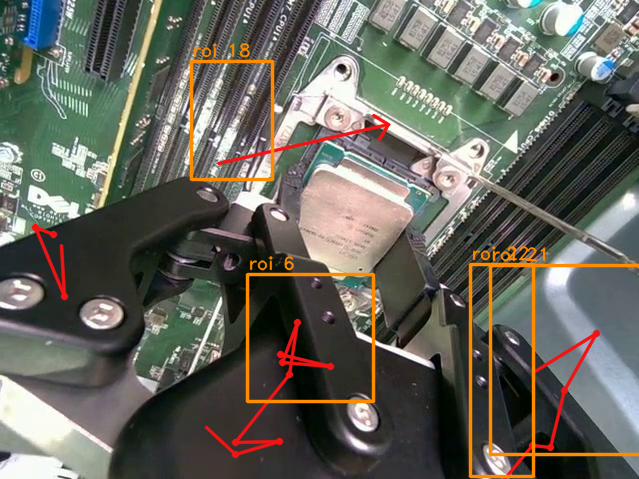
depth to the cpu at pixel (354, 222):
15 cm
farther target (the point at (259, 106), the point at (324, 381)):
the point at (259, 106)
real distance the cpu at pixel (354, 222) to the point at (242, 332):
6 cm
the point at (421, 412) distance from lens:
8 cm
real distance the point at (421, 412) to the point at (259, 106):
10 cm
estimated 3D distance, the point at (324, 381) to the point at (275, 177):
10 cm
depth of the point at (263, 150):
14 cm
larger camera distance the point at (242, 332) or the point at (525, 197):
the point at (525, 197)
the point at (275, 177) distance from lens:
15 cm
